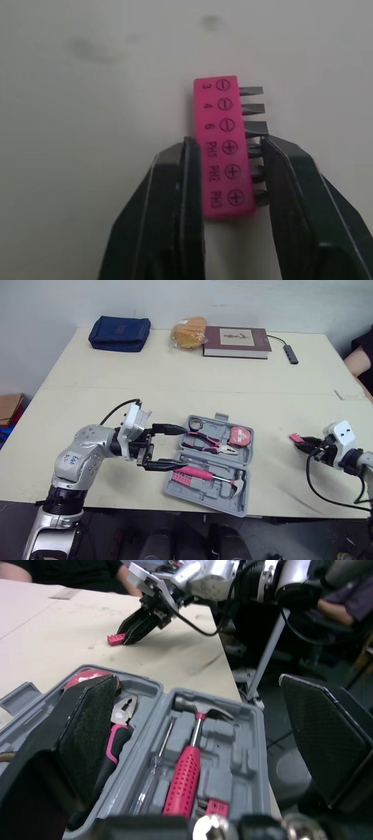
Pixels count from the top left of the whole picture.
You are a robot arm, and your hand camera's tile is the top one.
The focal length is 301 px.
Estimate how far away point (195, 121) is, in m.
0.101
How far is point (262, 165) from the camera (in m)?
0.097
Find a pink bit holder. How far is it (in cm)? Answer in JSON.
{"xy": [220, 111], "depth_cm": 10.2}
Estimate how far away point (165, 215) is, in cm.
6.1
